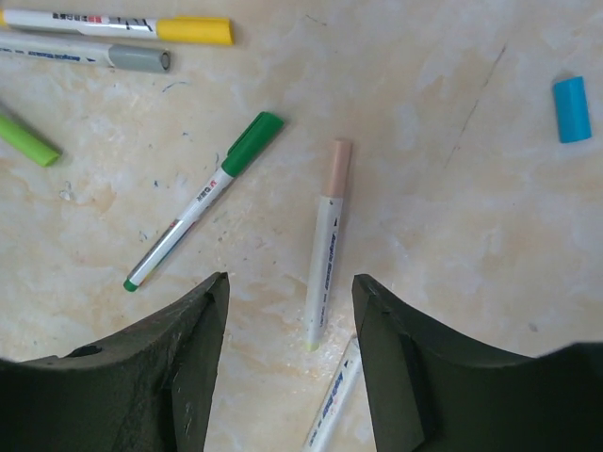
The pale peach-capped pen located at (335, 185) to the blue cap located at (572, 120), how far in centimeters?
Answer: 12.1 centimetres
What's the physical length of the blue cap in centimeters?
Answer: 3.0 centimetres
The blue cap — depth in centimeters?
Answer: 18.0 centimetres
